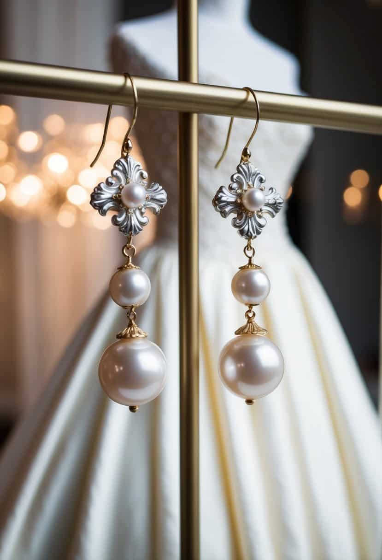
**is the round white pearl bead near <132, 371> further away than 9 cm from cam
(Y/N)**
Y

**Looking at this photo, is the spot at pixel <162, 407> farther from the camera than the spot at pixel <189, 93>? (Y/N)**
Y

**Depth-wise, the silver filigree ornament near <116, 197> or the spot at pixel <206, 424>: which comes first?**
the silver filigree ornament near <116, 197>

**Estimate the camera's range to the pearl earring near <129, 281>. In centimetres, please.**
16.7 cm

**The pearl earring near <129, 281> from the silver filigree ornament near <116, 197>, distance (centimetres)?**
1.7 cm

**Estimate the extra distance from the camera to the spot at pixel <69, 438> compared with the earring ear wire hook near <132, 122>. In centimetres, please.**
8.6 cm

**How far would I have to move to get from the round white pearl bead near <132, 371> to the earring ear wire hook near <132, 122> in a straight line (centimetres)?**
5.0 cm

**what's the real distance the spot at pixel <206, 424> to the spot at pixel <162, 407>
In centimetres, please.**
1.5 cm

